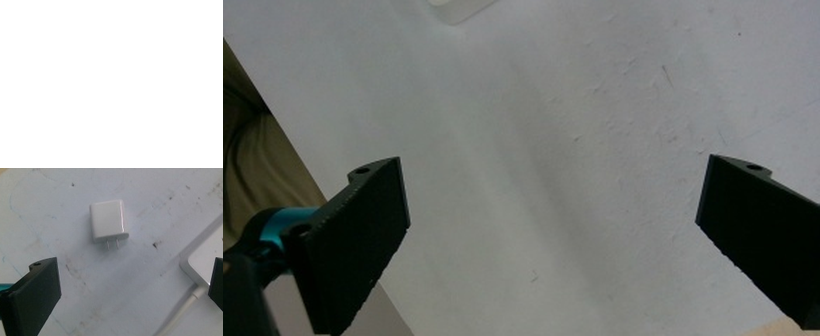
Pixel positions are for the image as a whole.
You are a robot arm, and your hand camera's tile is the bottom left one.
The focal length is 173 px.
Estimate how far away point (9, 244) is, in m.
0.249
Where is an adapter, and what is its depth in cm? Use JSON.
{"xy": [108, 221], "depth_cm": 22.2}
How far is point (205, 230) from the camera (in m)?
0.243
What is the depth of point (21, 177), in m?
0.268
